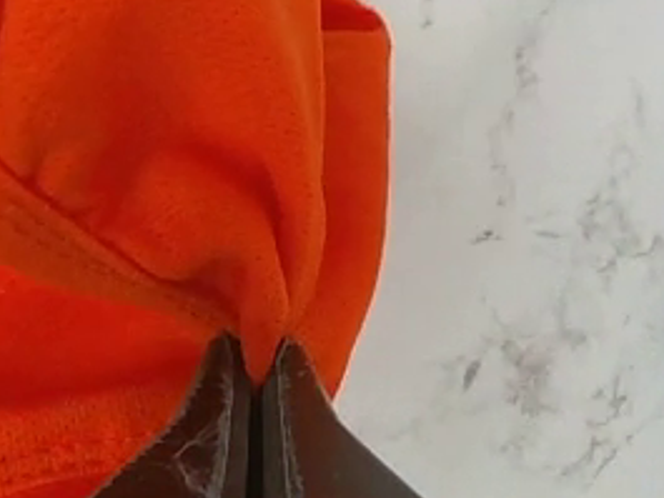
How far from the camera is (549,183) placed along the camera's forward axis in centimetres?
39.7

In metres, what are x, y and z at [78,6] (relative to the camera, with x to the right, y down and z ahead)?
(-0.035, -0.034, 0.133)

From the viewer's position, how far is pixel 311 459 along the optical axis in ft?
0.320

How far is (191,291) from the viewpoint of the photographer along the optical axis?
0.151m

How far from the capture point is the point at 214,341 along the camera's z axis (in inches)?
5.62

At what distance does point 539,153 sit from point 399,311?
0.278ft

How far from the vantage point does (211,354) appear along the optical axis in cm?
13.6

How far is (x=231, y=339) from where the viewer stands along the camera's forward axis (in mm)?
145

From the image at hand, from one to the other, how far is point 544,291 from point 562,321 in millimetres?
16

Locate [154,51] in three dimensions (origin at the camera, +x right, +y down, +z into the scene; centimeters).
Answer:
(-2.6, -2.9, 14.0)

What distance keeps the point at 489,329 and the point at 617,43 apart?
0.126 meters

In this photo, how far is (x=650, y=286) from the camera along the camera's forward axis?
424mm

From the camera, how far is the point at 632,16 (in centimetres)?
40.0

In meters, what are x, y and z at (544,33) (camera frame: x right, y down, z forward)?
(0.083, -0.084, 0.387)

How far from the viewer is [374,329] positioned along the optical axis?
37.8 centimetres
